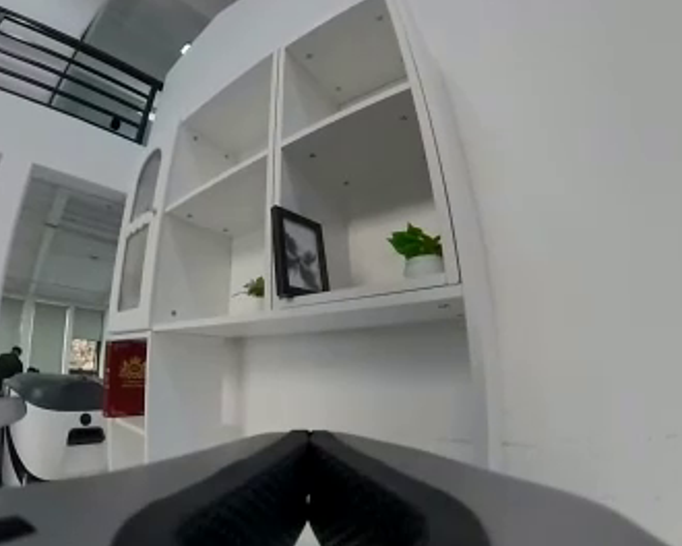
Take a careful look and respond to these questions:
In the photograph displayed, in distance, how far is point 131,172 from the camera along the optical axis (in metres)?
2.007

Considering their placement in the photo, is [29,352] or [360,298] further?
[29,352]

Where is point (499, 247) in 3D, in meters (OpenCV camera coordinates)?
(0.294, -0.049, 0.555)

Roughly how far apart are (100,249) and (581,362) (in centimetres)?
419.5

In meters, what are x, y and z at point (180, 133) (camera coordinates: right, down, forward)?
(-0.474, -0.426, 0.829)

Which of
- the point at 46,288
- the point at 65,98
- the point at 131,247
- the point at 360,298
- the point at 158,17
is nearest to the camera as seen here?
the point at 360,298

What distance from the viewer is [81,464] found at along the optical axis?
89.6 cm

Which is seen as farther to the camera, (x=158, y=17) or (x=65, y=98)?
(x=158, y=17)

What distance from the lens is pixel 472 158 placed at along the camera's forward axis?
618 millimetres

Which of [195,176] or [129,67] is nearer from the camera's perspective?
[195,176]

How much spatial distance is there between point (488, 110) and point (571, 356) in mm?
513

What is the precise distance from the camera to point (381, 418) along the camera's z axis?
61.9 centimetres

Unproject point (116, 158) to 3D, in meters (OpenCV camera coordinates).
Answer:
(-1.639, -0.872, 1.914)

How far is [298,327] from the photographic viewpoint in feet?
1.997

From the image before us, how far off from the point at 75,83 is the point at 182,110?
4.436ft

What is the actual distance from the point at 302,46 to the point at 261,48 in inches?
35.13

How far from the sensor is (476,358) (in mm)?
315

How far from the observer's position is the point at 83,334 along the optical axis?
5.354 m

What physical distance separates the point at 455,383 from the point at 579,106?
1.928ft

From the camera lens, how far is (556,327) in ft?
1.543

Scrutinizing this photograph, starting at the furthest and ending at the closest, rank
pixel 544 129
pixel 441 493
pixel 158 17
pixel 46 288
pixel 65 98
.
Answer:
pixel 46 288 → pixel 158 17 → pixel 65 98 → pixel 544 129 → pixel 441 493

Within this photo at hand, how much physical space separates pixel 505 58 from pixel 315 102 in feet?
1.492

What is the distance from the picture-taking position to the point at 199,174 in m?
0.872
